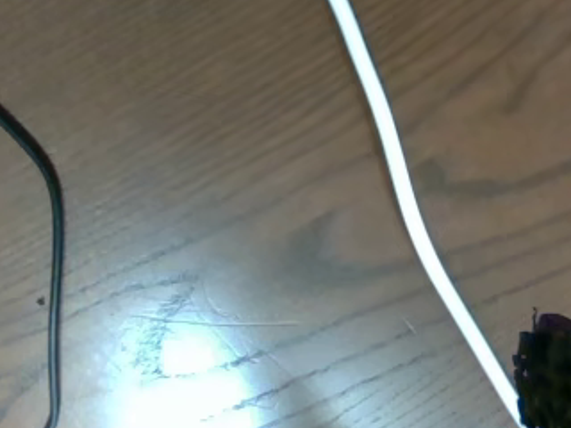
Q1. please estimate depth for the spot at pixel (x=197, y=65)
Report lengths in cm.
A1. 26.8cm from the camera.

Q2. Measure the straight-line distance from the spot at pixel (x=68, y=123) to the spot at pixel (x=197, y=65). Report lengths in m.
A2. They're about 0.067m apart.

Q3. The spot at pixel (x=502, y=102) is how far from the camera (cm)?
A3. 29.6cm, roughly.

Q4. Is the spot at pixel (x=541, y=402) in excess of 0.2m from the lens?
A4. Nope.

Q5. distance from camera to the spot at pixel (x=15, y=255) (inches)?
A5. Maybe 10.6in.

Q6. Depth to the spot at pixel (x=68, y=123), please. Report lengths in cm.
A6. Depth: 26.3cm.

